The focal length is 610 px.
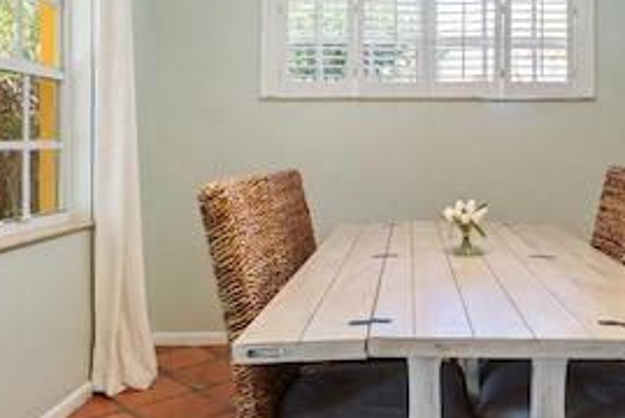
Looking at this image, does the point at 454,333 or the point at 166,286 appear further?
the point at 166,286

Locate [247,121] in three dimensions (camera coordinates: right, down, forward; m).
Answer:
(-0.32, -0.49, 3.37)

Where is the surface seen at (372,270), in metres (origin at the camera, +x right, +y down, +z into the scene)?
(0.18, 0.17, 1.75)

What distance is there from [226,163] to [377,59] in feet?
3.27

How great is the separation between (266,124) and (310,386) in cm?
201

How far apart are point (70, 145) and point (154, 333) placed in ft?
3.83

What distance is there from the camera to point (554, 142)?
315cm

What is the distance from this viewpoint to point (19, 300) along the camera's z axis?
2432 millimetres

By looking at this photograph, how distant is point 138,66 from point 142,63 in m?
0.05

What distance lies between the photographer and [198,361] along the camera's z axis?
327cm

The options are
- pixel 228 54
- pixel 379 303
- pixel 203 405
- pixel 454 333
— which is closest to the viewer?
pixel 454 333

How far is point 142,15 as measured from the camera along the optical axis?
10.7 ft

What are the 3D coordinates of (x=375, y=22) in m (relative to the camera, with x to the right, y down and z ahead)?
(0.36, -1.03, 3.21)

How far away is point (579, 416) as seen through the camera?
4.36 feet

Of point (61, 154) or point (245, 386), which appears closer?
point (245, 386)

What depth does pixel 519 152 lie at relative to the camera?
318cm

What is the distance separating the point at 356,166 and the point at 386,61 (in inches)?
23.4

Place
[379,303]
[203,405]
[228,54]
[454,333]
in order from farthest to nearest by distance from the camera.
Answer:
[228,54]
[203,405]
[379,303]
[454,333]

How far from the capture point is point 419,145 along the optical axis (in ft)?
10.7

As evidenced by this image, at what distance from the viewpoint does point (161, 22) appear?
3368 millimetres

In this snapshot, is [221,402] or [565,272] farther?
[221,402]

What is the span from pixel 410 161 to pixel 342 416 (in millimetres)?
2044

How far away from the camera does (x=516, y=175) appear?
3.20 m
